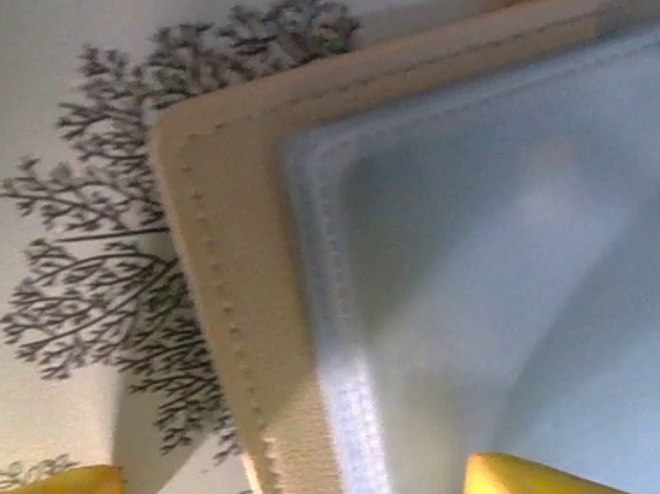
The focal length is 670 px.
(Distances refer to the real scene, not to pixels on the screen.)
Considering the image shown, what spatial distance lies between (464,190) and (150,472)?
5.8 cm

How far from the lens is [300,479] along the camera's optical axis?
9.2 cm

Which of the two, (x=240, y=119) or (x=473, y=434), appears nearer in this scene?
(x=240, y=119)

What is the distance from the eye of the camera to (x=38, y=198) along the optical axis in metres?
0.07

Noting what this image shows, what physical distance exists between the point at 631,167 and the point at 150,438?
74 millimetres

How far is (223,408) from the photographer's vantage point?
0.307ft

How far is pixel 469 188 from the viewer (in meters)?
0.08

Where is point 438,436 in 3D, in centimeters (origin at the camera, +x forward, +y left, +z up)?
(9.5, -1.5, -2.7)

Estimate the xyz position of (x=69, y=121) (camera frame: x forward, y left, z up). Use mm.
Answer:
(73, 29, 14)

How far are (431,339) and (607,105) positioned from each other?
3.6cm

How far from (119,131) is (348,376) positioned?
0.04m

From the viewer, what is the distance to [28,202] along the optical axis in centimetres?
7.5

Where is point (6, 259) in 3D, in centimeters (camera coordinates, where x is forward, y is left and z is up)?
(7.6, 3.8, -0.1)

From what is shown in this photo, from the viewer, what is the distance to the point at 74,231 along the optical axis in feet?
0.26

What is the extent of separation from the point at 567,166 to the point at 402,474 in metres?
0.05

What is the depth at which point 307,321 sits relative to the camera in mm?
83

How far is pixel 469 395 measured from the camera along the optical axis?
0.309 feet

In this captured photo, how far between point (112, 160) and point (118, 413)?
3.5 centimetres

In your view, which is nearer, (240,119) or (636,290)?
(240,119)

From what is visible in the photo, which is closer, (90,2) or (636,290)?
(90,2)

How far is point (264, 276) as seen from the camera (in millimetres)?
80
